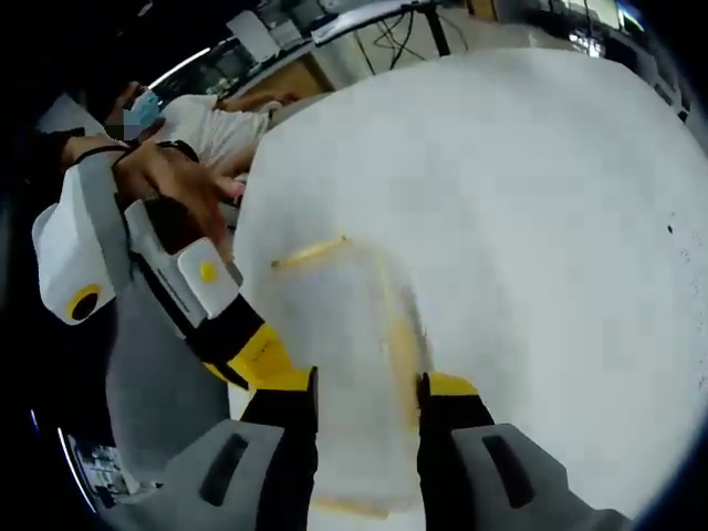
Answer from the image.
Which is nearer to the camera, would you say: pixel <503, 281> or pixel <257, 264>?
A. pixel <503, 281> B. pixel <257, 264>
A. pixel <503, 281>
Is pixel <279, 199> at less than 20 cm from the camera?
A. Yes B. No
B. No
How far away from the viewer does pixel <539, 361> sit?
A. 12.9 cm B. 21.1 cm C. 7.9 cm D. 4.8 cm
A. 12.9 cm
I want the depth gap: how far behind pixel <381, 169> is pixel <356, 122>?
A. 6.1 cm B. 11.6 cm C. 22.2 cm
A. 6.1 cm
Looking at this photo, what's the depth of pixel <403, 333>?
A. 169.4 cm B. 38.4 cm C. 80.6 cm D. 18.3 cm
D. 18.3 cm
